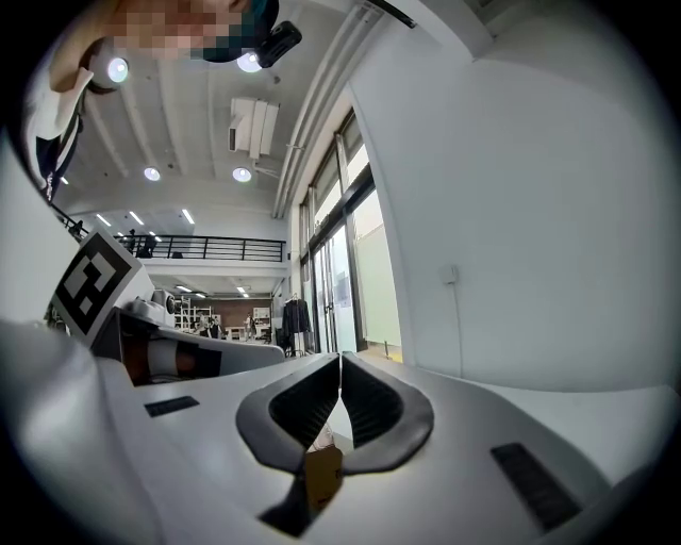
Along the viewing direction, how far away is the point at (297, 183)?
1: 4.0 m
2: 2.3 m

1: 4.0 m

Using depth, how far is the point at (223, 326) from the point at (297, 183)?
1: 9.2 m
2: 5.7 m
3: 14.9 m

2: 5.7 m

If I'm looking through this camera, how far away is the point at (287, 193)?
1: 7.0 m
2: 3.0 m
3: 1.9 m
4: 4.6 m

4: 4.6 m

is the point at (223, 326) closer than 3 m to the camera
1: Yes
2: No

2: No

